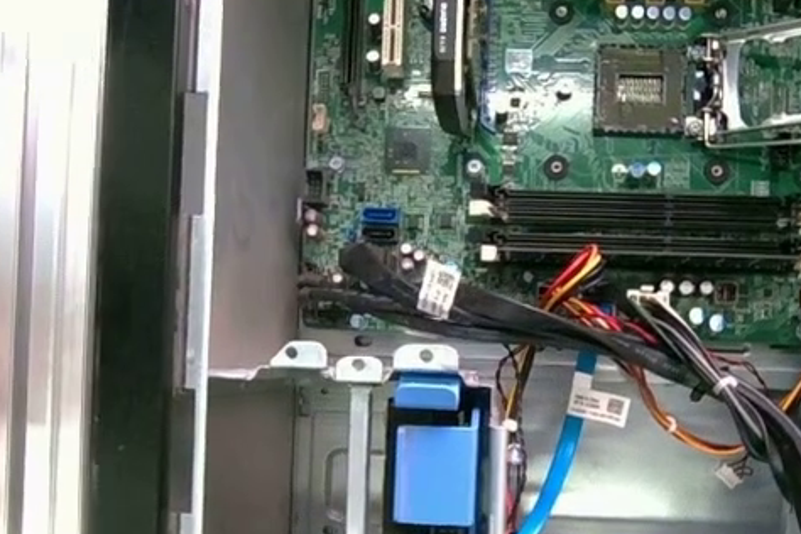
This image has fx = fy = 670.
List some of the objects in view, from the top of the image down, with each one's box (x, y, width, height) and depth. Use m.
- black RAM slot: [497, 191, 297, 42], 0.310 m
- orange wire: [505, 245, 97, 172], 0.254 m
- blue plastic drive latch: [392, 373, 91, 154], 0.178 m

